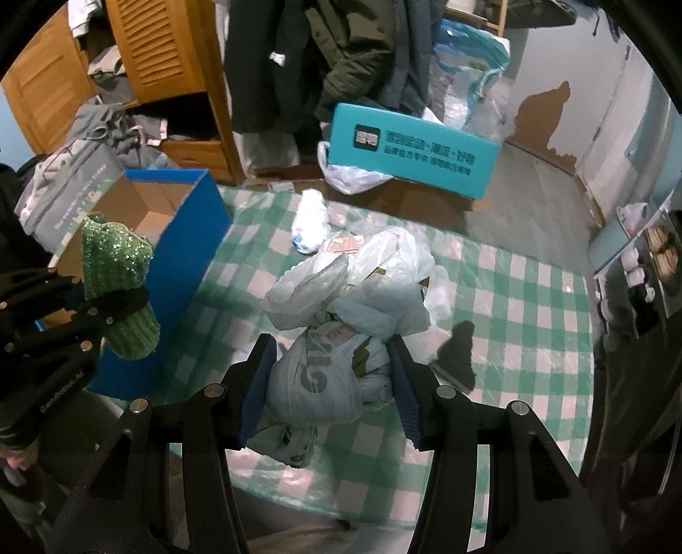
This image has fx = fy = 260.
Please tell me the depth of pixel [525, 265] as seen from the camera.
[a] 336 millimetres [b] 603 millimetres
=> a
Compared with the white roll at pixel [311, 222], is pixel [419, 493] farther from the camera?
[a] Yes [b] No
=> b
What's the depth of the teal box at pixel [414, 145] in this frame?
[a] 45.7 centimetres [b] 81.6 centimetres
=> a
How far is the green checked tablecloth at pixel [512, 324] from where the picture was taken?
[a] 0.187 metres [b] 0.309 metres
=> b
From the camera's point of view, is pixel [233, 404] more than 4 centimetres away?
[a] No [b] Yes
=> b
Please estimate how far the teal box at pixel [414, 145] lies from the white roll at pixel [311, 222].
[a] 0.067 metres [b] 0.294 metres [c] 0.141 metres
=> b
